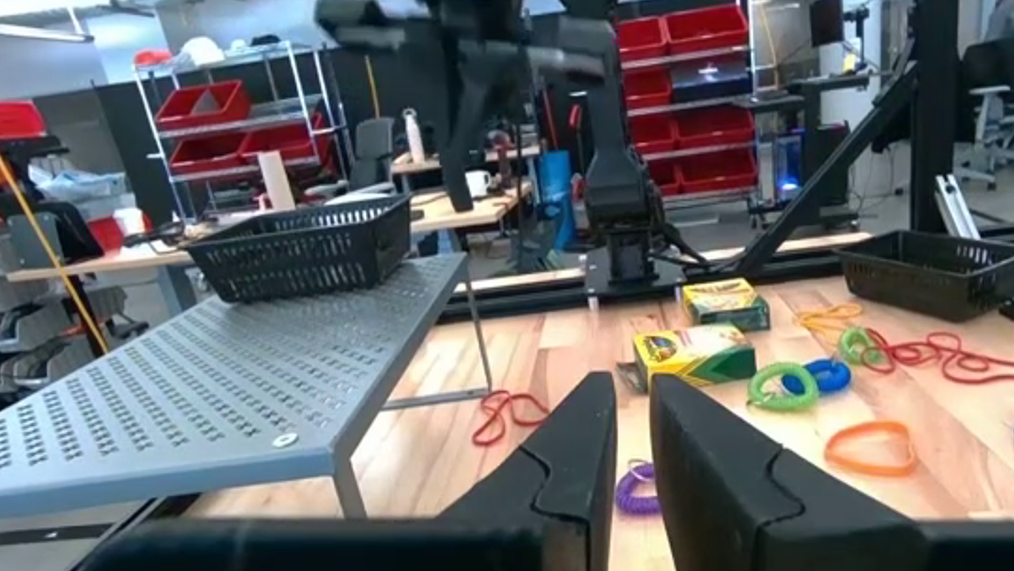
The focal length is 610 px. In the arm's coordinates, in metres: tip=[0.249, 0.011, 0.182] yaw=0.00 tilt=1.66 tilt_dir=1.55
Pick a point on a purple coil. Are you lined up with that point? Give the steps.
Purple coil: pixel (635, 506)
Spot straight below the gripper: below the picture
Error right in the picture ≈ -0.006 m
Error up in the picture ≈ 0.242 m
Picture right, in the arm's axes = (cos(yaw), sin(yaw)) = (cos(0.00), sin(0.00)) = (1.000, 0.000)
Picture up, in the arm's axes = (-sin(yaw), cos(yaw)) = (0.000, 1.000)
Move = error right × picture right + error up × picture up = -0.006 × (1.000, 0.000) + 0.242 × (0.000, 1.000) = (-0.006, 0.242) m
New position = tip + move = (0.249, 0.011) + (-0.006, 0.242) = (0.243, 0.253) m
Length of the move = √((-0.006)² + 0.242²) = 0.242 m
Lined up (within 0.02 m)? 0.242 ≥ 0.02, so no
